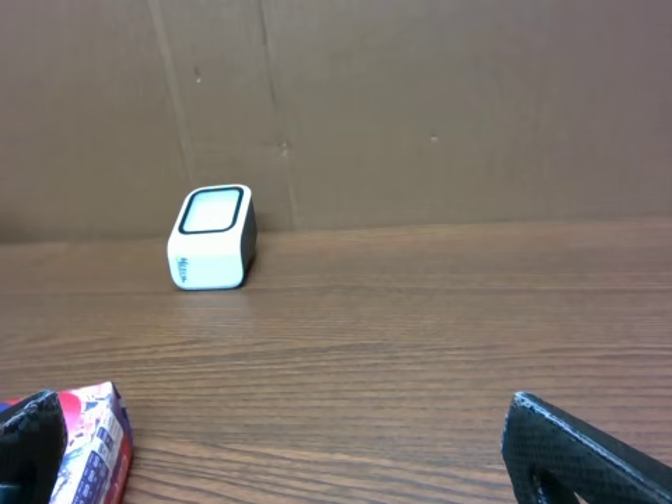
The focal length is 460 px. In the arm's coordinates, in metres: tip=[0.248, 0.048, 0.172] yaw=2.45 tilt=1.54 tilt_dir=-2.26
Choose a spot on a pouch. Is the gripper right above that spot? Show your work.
Pouch: pixel (97, 434)
Where the gripper would land: below the picture
Offset right in the picture ≈ -0.130 m
Offset up in the picture ≈ 0.123 m
Picture right, in the arm's axes = (cos(yaw), sin(yaw)) = (cos(2.45), sin(2.45)) = (-0.770, 0.638)
Picture up, in the arm's axes = (-sin(yaw), cos(yaw)) = (-0.638, -0.770)
Move = offset right · picture right + offset up · picture up = -0.130 · (-0.770, 0.638) + 0.123 · (-0.638, -0.770) = (0.022, -0.178) m
Target = tip + move = (0.248, 0.048) + (0.022, -0.178) = (0.270, -0.130) m
Distance to move = √(0.022² + (-0.178)²) = 0.179 m
Lined up (within 0.02 m)? 0.179 ≥ 0.02, so no
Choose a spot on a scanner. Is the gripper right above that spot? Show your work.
Scanner: pixel (212, 240)
Where the gripper would land: below the picture
Offset right in the picture ≈ -0.102 m
Offset up in the picture ≈ 0.398 m
Picture right, in the arm's axes = (cos(yaw), sin(yaw)) = (cos(2.45), sin(2.45)) = (-0.770, 0.638)
Picture up, in the arm's axes = (-sin(yaw), cos(yaw)) = (-0.638, -0.770)
Move = offset right · picture right + offset up · picture up = -0.102 · (-0.770, 0.638) + 0.398 · (-0.638, -0.770) = (-0.175, -0.372) m
Target = tip + move = (0.248, 0.048) + (-0.175, -0.372) = (0.073, -0.324) m
Distance to move = √((-0.175)² + (-0.372)²) = 0.411 m
Lined up (within 0.02 m)? 0.411 ≥ 0.02, so no
